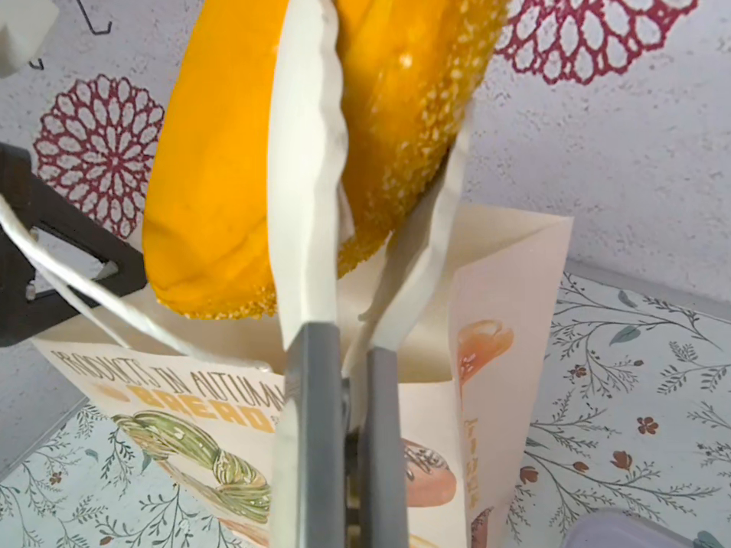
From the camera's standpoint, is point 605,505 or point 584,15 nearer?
point 605,505

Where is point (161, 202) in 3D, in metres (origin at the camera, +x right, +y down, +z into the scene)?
(-0.072, -0.023, 0.181)

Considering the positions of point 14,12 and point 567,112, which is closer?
point 14,12

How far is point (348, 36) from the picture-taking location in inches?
4.26

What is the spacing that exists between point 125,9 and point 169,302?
52.0 cm

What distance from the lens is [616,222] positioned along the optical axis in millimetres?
563

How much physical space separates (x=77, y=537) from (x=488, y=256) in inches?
17.64

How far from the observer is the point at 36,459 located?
50.7 centimetres

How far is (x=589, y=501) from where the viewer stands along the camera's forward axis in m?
0.39

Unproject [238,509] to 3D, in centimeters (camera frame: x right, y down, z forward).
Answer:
(-8.2, 14.2, 31.3)

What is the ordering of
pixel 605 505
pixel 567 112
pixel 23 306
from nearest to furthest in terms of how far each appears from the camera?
1. pixel 23 306
2. pixel 605 505
3. pixel 567 112

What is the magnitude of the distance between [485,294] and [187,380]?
13.1cm

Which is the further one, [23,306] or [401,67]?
[23,306]

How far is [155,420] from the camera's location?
263 millimetres

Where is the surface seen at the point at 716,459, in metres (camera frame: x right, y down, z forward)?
(0.274, 0.138, 0.402)

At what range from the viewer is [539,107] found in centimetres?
54.2

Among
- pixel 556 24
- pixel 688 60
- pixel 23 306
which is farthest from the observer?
pixel 556 24

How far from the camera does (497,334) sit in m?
0.24

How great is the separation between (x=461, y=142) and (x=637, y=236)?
51.5 centimetres

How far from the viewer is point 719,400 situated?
1.433ft

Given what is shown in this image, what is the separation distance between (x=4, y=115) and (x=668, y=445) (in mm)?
654

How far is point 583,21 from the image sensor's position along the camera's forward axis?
478 mm

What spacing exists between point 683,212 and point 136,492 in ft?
1.90
